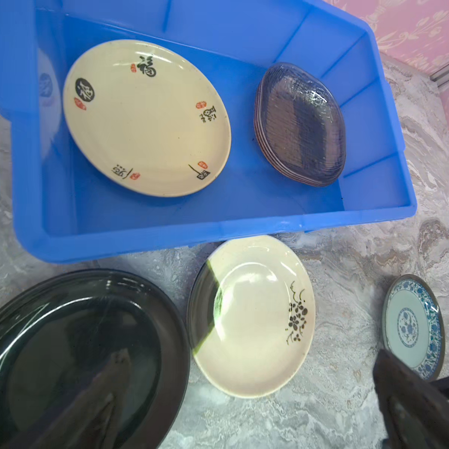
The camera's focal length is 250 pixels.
(1) on the wrist cam picture how far up or down is the black plate at column 71, row 373 from where the fingers aim
Solution: Down 0.094 meters
(2) How should I move — left/right, up/down — so the gripper aims at the blotched cream plate at column 146, row 113?
Solution: Left 0.106 meters, then up 0.064 meters
(3) How far in front of the tool tip does the blotched cream plate at column 146, row 113 sit along the gripper's pointing direction, ignoring sideways offset?
Solution: Roughly 0.209 meters
(4) Is the black plate at column 71, row 373 left or right of the gripper, and by how much?
Solution: Left 0.137 meters
(5) Let me know the depth of the black plate at column 71, row 373.
Solution: Roughly 0.190 meters
